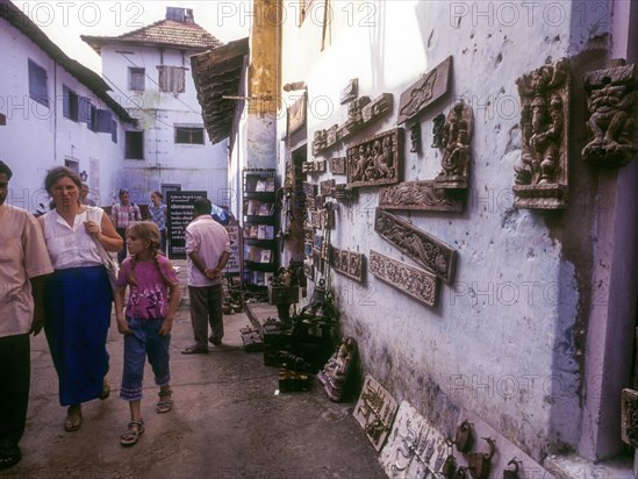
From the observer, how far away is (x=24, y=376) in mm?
3129

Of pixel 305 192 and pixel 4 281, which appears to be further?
pixel 305 192

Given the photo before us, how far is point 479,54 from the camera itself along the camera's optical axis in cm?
237

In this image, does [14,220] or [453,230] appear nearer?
[453,230]

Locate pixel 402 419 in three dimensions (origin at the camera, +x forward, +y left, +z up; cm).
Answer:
(310, -57, -122)

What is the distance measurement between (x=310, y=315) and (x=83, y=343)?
85.7 inches

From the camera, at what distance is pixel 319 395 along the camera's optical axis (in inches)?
164

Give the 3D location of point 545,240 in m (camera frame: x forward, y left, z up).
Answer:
(1.91, -0.96, 0.00)

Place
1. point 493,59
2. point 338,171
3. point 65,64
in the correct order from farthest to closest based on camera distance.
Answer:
point 65,64 → point 338,171 → point 493,59

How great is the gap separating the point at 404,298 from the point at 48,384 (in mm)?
3540

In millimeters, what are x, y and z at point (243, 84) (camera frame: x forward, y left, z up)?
(11140, 1830, 3769)

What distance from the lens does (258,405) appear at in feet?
13.0

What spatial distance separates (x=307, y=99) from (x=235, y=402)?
4.30m

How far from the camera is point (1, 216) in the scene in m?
3.01

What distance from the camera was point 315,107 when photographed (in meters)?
6.00

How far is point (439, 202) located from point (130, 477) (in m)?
2.57

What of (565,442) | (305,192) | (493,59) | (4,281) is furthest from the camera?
(305,192)

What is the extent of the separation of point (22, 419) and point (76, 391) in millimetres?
419

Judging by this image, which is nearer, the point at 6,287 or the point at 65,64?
the point at 6,287

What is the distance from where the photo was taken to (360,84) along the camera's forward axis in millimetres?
4241

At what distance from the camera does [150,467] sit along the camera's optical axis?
118 inches

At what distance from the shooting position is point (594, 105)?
165cm

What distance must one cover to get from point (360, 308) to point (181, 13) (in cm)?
2692
